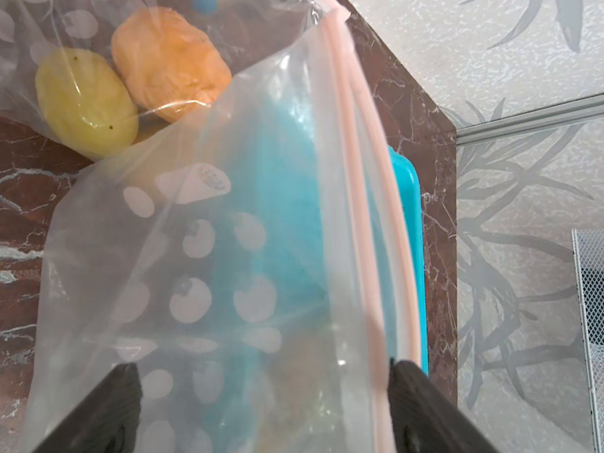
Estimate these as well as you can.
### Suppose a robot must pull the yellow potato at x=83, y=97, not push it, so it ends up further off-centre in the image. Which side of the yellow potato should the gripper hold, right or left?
left

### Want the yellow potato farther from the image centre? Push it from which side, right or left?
right

